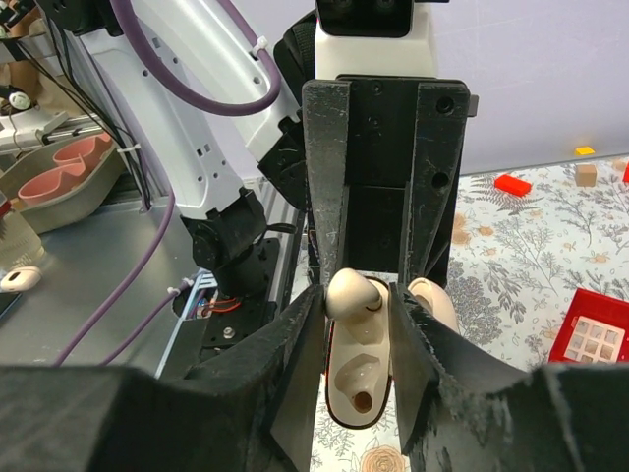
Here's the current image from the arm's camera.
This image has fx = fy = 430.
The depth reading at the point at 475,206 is 24.7 in.
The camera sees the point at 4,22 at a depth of 27.0 in.
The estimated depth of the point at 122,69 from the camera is 15.7 in.
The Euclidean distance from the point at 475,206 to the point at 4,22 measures 29.9 in.
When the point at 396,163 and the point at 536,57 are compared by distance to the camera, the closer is the point at 396,163.
